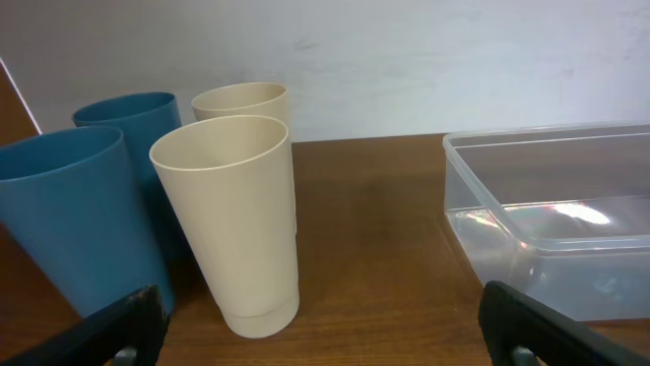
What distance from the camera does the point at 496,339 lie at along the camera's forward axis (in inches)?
3.45

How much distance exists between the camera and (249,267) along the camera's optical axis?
229mm

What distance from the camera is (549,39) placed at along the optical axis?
1.781 feet

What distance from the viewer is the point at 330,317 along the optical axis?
0.949ft

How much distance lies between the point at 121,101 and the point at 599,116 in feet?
2.535

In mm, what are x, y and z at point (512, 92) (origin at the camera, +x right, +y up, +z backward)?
(335, 166, -589)

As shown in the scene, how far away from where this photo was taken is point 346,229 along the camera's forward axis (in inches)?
15.48

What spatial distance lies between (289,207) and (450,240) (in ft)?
0.703

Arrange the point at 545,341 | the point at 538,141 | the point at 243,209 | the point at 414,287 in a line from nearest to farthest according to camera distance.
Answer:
the point at 545,341
the point at 243,209
the point at 414,287
the point at 538,141

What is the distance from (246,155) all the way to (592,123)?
67.5cm

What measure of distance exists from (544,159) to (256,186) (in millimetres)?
341

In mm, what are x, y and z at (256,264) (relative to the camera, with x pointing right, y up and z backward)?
(-48, -56, -229)

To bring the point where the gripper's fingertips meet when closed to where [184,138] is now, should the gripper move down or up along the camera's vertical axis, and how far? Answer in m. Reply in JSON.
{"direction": "up", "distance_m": 0.067}

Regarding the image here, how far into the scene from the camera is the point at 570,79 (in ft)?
1.892

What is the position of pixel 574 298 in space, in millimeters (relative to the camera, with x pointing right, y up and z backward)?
(189, -87, -248)

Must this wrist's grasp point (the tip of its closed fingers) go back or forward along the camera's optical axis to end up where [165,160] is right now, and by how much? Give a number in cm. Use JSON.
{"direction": "forward", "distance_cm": 12.2}

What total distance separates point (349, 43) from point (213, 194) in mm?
444

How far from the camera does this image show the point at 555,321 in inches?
2.68

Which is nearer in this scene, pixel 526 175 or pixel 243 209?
pixel 243 209

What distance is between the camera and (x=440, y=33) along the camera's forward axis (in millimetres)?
539

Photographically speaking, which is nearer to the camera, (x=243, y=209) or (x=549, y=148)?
(x=243, y=209)

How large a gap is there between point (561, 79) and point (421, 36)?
266 millimetres

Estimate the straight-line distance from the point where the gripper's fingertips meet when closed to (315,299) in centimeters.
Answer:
22.5

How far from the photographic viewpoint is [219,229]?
8.12 inches

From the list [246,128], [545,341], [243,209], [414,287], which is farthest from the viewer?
[414,287]

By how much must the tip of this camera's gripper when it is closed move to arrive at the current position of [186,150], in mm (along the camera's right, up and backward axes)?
(-102, 58, -146)

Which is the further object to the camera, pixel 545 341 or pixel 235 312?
pixel 235 312
